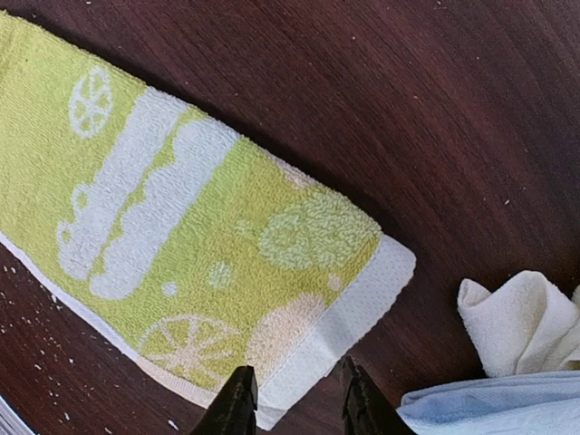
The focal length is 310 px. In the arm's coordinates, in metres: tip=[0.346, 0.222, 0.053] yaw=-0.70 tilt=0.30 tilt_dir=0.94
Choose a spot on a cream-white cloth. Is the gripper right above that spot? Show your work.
Cream-white cloth: pixel (522, 326)
Spot straight below the gripper: (300, 333)
Offset right in the image ≈ 0.112 m
Offset up in the image ≈ -0.007 m (as if seen from straight overhead; perspective puts the point's pixel above the landing spot)
Image right, in the arm's axes = (cos(yaw), sin(yaw)) = (cos(-0.70), sin(-0.70)) = (0.765, -0.644)
Image up, in the arm's axes = (-sin(yaw), cos(yaw)) = (0.644, 0.765)
Move = offset right · image right + offset up · image up = 0.112 · (0.765, -0.644) + (-0.007) · (0.644, 0.765) = (0.081, -0.077) m
New position = tip + move = (0.346, 0.222) + (0.081, -0.077) = (0.427, 0.145) m
Length of the move = √(0.081² + (-0.077)²) = 0.112 m
Lined up (within 0.02 m)? 0.112 ≥ 0.02, so no
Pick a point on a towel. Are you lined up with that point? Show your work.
Towel: pixel (206, 256)
Spot straight below the gripper: (300, 333)
Offset right in the image ≈ -0.040 m
Offset up in the image ≈ 0.035 m
Image right, in the arm's axes = (cos(yaw), sin(yaw)) = (cos(-0.70), sin(-0.70)) = (0.765, -0.644)
Image up, in the arm's axes = (-sin(yaw), cos(yaw)) = (0.644, 0.765)
Move = offset right · image right + offset up · image up = -0.040 · (0.765, -0.644) + 0.035 · (0.644, 0.765) = (-0.008, 0.053) m
New position = tip + move = (0.346, 0.222) + (-0.008, 0.053) = (0.338, 0.275) m
Length of the move = √((-0.008)² + 0.053²) = 0.054 m
Lined up (within 0.02 m)? 0.054 ≥ 0.02, so no
